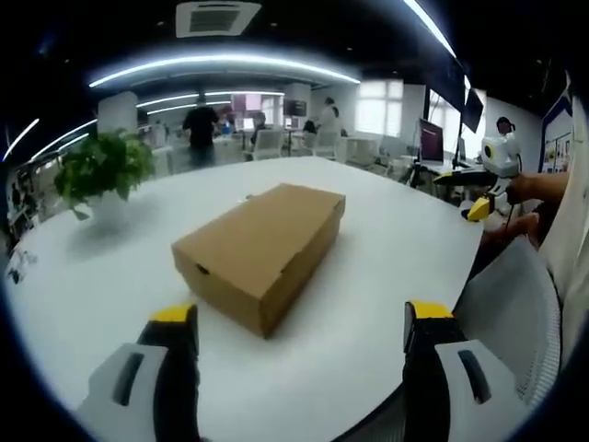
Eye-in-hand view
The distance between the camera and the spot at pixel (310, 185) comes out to 0.74 m.
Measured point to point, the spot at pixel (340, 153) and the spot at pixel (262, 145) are 2.17 m apart.
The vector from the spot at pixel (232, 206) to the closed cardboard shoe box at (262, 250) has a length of 0.37 m.
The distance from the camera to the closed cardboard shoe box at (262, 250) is 0.23 m.
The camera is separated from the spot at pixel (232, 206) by 0.55 m.
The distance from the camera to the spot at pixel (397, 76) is 3.66 m.
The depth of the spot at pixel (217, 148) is 2.69 m.
